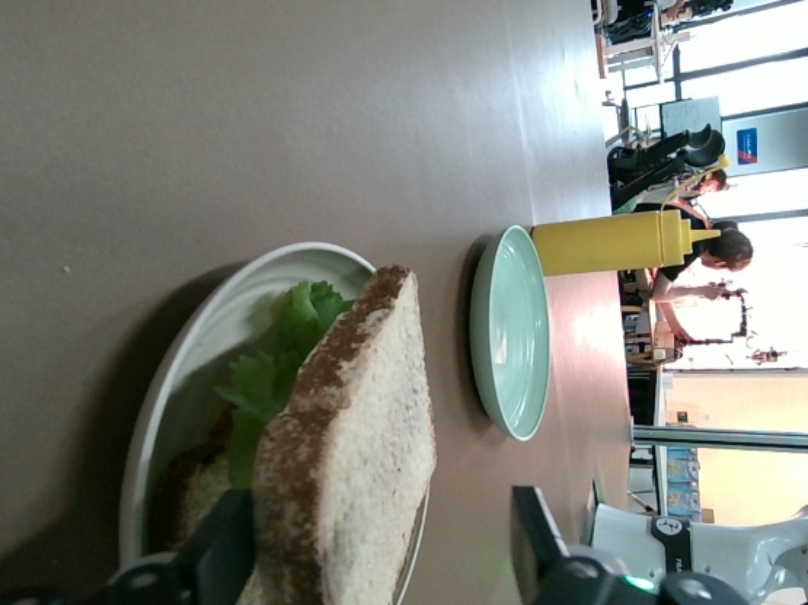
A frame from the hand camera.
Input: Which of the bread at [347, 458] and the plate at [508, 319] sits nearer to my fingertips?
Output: The bread.
